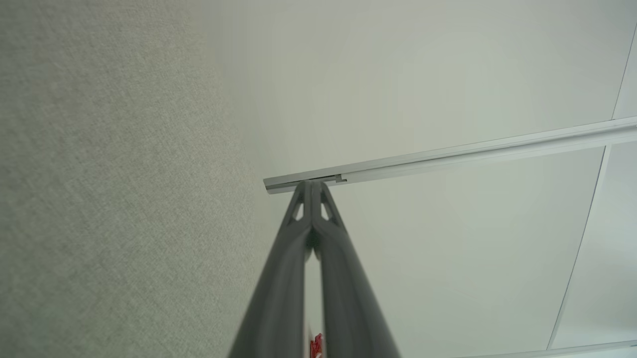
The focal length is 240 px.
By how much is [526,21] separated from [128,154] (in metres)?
0.795

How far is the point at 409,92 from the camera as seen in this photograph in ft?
2.044

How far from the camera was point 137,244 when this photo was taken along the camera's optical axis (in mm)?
170

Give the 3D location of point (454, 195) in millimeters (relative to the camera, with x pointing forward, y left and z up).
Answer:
(739, -417, -67)

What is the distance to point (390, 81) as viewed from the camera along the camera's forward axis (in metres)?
0.615

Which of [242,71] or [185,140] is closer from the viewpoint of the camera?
[185,140]

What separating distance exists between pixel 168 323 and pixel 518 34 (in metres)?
0.823

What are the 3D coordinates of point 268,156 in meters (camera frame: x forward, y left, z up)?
(0.727, 0.146, 0.048)

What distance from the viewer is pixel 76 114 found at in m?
0.145

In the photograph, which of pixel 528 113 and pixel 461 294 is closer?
pixel 528 113

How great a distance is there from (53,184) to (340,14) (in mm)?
607

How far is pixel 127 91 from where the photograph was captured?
18.3cm

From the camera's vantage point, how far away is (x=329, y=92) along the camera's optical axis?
2.087ft

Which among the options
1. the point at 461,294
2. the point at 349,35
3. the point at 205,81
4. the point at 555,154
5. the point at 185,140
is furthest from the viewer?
the point at 461,294

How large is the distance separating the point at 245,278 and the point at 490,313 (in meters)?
1.072

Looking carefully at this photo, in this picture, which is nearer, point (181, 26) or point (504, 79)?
point (181, 26)

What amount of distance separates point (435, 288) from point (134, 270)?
3.258ft

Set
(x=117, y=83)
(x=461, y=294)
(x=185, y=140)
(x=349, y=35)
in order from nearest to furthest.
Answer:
1. (x=117, y=83)
2. (x=185, y=140)
3. (x=349, y=35)
4. (x=461, y=294)

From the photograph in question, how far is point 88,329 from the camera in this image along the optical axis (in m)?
0.132

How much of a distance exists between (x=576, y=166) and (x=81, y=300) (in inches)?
40.77

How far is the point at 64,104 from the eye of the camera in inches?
5.48

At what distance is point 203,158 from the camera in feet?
0.856

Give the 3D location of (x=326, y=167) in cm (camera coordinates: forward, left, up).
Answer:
(72.8, -2.7, 1.7)
